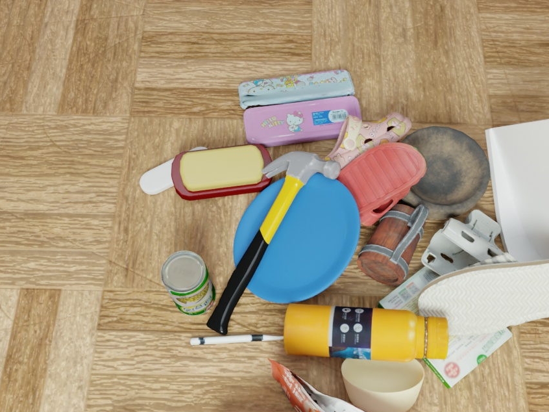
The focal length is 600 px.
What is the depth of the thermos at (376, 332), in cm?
87.9
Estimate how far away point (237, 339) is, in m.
0.925
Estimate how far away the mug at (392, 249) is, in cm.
94.3
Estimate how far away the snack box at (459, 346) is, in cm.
93.7
